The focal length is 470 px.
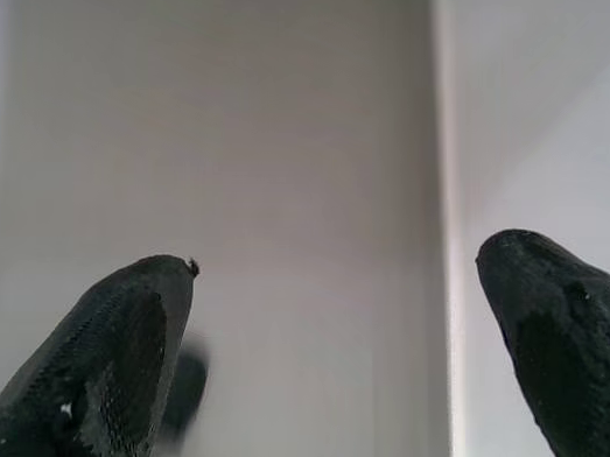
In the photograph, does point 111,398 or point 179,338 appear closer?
point 111,398

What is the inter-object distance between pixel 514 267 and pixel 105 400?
0.230 ft

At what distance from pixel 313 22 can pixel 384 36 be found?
133 millimetres

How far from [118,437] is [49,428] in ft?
0.039

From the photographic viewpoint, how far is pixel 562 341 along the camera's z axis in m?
0.071

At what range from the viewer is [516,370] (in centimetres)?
8.8

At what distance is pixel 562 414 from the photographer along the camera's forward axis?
7.4 cm

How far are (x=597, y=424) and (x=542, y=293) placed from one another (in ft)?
0.063

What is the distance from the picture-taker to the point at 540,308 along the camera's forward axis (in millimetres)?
76

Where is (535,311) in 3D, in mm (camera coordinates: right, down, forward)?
(37, 13, 77)

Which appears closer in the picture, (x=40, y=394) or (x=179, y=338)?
(x=40, y=394)

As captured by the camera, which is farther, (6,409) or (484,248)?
(484,248)

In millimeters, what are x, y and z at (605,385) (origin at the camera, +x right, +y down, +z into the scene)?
(40, 21, 64)

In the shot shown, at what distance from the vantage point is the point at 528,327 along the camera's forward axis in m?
0.080

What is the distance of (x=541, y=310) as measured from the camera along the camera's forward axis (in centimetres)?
7.6

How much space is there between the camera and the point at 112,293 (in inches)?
2.97

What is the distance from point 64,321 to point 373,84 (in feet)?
2.737

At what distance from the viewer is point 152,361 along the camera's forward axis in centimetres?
7.8

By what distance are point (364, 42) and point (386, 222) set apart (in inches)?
13.18

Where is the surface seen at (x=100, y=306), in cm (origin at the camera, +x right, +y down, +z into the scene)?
(-3.1, 1.2, 7.2)

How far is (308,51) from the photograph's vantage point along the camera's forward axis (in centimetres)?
85.2
